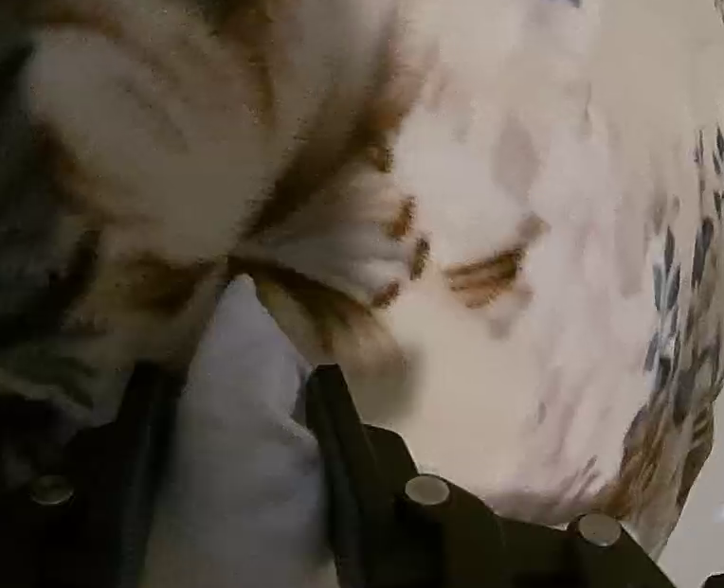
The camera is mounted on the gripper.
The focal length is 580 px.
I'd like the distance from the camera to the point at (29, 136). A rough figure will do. Approx. 73 mm
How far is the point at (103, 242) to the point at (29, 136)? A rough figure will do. Approx. 21 mm
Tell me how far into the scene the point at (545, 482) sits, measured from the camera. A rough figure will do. Approx. 203 mm
